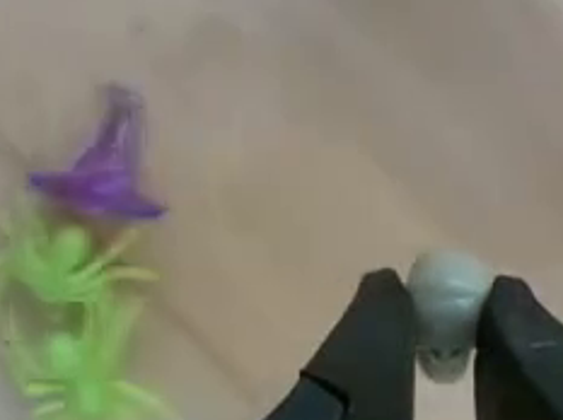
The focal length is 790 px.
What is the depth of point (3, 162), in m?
0.139
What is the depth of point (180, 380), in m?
0.146
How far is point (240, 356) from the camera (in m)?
0.146
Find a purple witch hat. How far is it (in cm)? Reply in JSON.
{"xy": [93, 187], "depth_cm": 13.9}
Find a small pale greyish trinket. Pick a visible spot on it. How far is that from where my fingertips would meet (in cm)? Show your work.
Where the fingertips would meet: at (470, 328), depth ≈ 10.9 cm
Small pale greyish trinket: at (448, 276), depth ≈ 10.2 cm
Ahead = object depth − fingertip depth = 10.2 − 10.9 = -0.7 cm
Right of the fingertips ≈ -0.4 cm
Down from the fingertips ≈ -0.8 cm
Total distance = √(ahead² + right² + down²) = √((-0.7)² + (-0.4)² + (-0.8)²) = 1.1 cm
